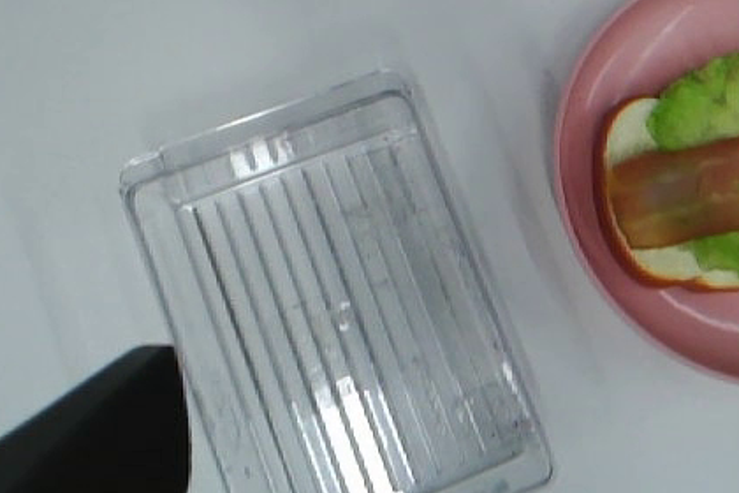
The arm's lateral step to align the jaws with the plate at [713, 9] is 0.123 m to the right.
Projected onto the approach axis, the distance from the fingertips to the plate comes to 0.338 m.
